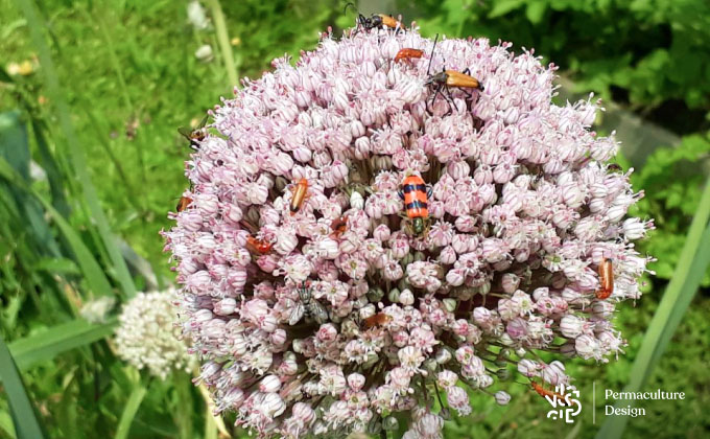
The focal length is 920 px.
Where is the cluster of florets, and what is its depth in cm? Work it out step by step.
Position in the image: (152, 334)
Edge pixels: (137, 294), (167, 375)
Size in pixels = √((167 - 137)² + (375 - 294)²) = 86 px
True size ≈ 6.5 cm
Distance from the camera = focal length · true size / size in pixels = 920 · 6.5 / 86 = 69.5 cm
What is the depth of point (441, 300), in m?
0.453
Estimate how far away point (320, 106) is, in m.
0.484
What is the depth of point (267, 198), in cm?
46.9
